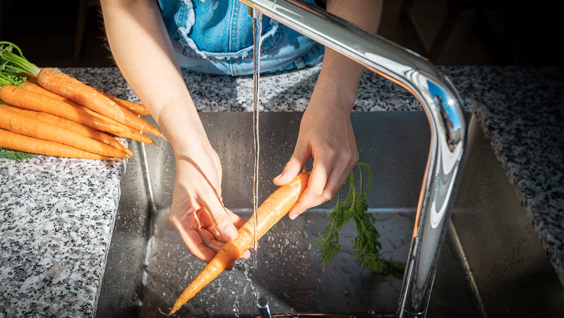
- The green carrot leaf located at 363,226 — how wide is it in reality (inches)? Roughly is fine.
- 3 inches
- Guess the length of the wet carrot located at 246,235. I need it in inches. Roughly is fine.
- 8 inches
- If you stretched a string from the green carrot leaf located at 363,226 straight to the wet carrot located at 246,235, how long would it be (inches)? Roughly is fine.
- 5 inches
